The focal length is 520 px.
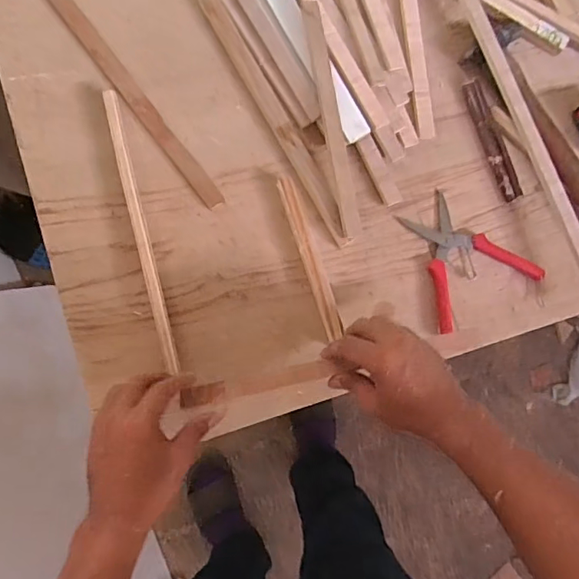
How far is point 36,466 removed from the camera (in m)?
1.172

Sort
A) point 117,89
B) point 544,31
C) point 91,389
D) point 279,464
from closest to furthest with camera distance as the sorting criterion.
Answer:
point 91,389 < point 117,89 < point 544,31 < point 279,464

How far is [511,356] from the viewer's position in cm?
151.1

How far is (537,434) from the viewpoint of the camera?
1500 mm

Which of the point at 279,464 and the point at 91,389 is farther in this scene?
the point at 279,464

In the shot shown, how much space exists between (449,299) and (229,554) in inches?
38.00

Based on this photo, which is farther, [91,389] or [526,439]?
[526,439]

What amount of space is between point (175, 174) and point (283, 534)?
106.4 centimetres

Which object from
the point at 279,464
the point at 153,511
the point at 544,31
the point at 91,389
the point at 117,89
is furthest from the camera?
the point at 279,464

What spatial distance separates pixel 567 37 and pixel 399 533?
1.215m

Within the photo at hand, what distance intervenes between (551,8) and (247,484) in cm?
122.1

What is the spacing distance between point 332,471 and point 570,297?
0.662 m

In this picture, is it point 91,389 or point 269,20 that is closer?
point 91,389

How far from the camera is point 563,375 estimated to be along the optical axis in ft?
4.967

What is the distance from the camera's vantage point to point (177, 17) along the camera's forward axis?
646mm

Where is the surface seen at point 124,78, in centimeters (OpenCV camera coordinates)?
(-19.8, -25.3, 62.2)

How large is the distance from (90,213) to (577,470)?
152.6 centimetres

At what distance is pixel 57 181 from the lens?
1.902 ft

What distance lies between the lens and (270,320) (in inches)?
25.00

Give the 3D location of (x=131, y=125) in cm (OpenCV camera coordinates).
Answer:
(-18.8, -19.5, 61.8)

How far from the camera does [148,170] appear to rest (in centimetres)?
61.3

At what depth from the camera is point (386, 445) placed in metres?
1.421

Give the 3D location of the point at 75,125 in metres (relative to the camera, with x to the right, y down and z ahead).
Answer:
(-0.247, -0.190, 0.599)
